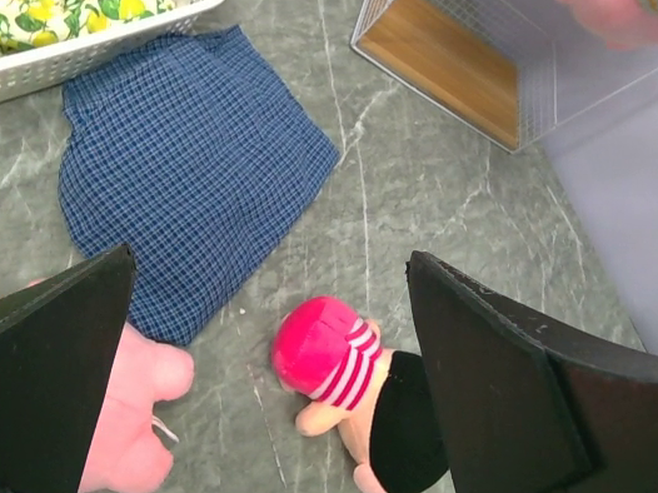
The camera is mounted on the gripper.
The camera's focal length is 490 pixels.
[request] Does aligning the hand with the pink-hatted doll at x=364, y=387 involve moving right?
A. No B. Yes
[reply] B
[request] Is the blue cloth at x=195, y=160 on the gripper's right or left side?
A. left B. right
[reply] A
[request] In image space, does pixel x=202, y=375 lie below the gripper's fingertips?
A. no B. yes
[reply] B
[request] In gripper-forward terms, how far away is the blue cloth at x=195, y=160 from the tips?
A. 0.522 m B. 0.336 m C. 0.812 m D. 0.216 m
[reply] D
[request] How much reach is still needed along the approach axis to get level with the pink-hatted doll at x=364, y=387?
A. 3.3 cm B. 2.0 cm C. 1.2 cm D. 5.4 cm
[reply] D
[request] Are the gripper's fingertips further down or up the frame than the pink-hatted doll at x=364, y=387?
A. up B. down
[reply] A
